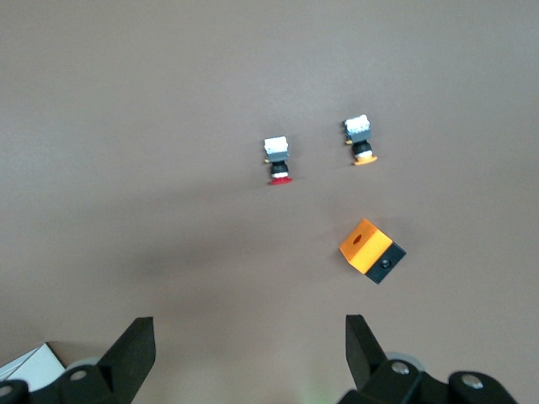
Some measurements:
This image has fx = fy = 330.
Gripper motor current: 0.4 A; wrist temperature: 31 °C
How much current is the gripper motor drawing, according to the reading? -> The gripper motor is drawing 0.4 A.
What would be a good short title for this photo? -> Gripper above scattered small objects
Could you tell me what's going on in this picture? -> A plain greyish surface holds an orange block with a dark end and two small multicoloured objects, one with a red end and one with a yellow-orange end. Black gripper fingers reach in from the bottom edge, and part of something white shows in the lower left corner.
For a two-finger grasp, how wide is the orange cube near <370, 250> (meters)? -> ~0.089 m
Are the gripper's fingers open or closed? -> Open
